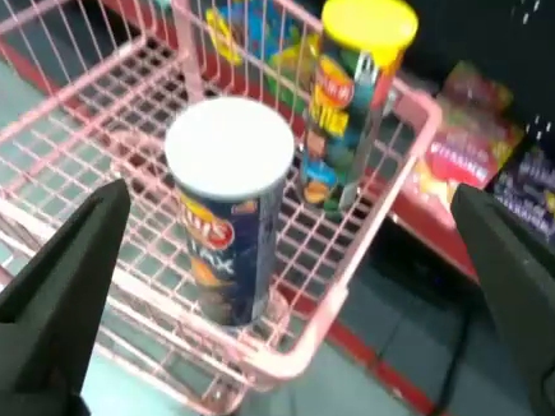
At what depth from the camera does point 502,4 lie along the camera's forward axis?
65.1 centimetres

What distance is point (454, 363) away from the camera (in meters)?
0.948

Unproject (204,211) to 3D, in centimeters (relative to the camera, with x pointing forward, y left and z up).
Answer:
(21.5, 3.8, -0.2)

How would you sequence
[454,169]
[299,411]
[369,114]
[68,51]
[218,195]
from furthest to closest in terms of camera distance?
[68,51], [299,411], [454,169], [369,114], [218,195]

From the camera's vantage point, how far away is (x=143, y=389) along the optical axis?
86.0 centimetres

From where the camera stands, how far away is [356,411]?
92.3 centimetres

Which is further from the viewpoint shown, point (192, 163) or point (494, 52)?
point (494, 52)

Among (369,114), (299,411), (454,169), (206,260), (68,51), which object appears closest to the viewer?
(206,260)

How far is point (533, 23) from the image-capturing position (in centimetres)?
64.4

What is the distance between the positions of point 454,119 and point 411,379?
56.6cm

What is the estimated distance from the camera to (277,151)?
0.708 feet

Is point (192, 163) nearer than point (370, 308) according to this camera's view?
Yes

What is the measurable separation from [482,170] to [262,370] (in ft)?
1.706

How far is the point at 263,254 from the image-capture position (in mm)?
263

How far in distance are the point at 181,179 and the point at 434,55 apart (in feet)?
2.303

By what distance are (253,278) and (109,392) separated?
743 millimetres

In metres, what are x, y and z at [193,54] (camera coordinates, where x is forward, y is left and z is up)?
(0.593, 0.121, 0.220)

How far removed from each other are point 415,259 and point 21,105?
1222 millimetres

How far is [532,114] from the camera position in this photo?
0.733 metres

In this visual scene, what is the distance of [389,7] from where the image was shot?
309 millimetres

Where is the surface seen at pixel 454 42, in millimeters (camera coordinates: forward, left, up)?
(729, -305, 285)

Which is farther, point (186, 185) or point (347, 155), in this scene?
point (347, 155)

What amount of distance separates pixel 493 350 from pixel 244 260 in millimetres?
946
